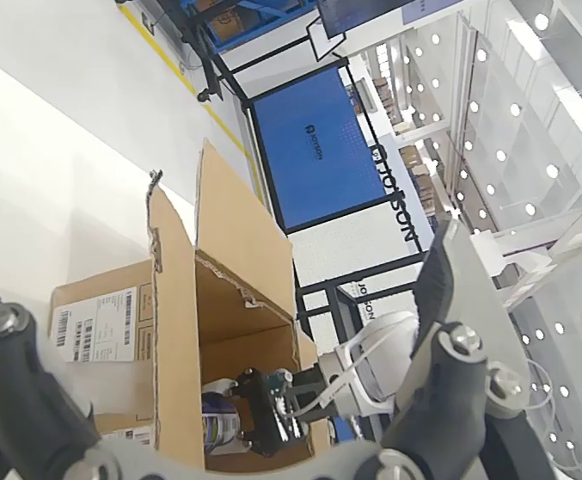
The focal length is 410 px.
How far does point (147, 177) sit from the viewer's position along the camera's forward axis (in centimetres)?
63.0

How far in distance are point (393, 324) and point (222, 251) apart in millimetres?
230

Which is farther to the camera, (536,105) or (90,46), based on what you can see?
(536,105)

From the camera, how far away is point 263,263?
49.8 centimetres

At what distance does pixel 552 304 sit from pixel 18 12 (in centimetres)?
775.2

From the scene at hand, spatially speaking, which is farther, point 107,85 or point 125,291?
point 107,85

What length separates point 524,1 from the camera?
4.75 m

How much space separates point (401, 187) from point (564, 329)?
16.341 feet

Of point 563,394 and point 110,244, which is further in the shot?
point 563,394

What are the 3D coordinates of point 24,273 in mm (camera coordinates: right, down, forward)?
(-251, 34, 362)

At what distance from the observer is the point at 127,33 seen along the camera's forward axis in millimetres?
2124

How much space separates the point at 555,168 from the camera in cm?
561.8

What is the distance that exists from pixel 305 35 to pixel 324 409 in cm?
353.9

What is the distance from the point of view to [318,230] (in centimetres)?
356.6

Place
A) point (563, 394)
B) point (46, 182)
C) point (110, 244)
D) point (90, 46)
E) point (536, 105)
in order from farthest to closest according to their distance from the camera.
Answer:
point (563, 394)
point (536, 105)
point (90, 46)
point (110, 244)
point (46, 182)

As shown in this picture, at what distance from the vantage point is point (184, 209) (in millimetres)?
726

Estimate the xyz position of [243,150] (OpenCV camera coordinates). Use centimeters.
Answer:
(-42.1, -80.3, 362.7)

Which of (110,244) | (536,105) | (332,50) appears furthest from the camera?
(536,105)

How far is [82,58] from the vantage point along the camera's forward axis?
1649 millimetres

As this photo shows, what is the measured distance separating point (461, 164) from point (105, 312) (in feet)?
22.34

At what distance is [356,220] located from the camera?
3490mm

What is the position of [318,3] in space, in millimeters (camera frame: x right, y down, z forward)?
(196, -1608, 2699)

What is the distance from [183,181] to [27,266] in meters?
2.01
